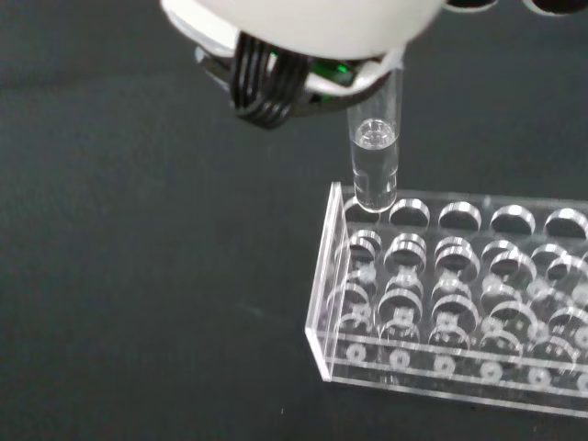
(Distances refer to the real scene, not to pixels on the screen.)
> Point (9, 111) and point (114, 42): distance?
10 centimetres
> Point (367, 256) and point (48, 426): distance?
21 centimetres
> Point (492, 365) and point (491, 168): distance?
13 centimetres
